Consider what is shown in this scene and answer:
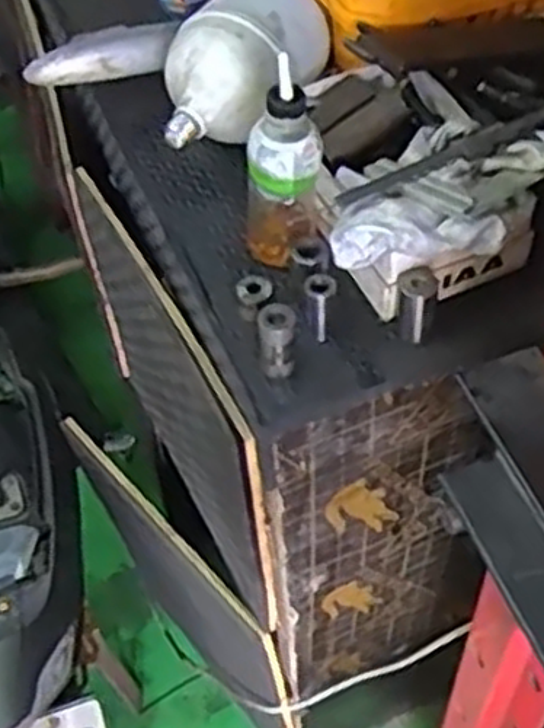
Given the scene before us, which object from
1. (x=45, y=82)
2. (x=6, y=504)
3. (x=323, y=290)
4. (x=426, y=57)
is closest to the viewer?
(x=323, y=290)

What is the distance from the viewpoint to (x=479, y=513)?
24.91 inches

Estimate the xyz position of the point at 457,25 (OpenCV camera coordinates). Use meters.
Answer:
(0.174, -0.318, 0.889)

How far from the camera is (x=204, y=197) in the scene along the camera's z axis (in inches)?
34.57

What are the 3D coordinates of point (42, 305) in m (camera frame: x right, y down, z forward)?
(-0.428, -0.111, 1.807)

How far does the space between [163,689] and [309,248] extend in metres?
0.993

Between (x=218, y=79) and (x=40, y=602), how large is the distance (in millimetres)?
562

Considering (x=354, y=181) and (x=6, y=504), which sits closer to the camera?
(x=354, y=181)

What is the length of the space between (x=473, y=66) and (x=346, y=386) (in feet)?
1.044

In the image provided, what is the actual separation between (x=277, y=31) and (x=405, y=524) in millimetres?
474

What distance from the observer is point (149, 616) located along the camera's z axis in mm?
1595

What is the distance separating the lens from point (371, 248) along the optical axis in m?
0.715

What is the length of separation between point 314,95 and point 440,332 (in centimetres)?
24.4

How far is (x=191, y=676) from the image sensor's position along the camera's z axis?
5.041 feet

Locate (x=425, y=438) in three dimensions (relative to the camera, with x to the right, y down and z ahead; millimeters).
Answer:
(131, 64, 825)

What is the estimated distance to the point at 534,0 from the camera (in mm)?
908

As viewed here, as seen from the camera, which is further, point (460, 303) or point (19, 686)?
point (19, 686)

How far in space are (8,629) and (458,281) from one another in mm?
572

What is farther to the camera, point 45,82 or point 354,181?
point 45,82

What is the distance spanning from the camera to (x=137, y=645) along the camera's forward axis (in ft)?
5.157

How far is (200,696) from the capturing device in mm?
1522

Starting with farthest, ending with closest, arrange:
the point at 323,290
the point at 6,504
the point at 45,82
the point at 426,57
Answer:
the point at 6,504 → the point at 45,82 → the point at 426,57 → the point at 323,290

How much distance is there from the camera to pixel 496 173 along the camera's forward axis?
74.4cm
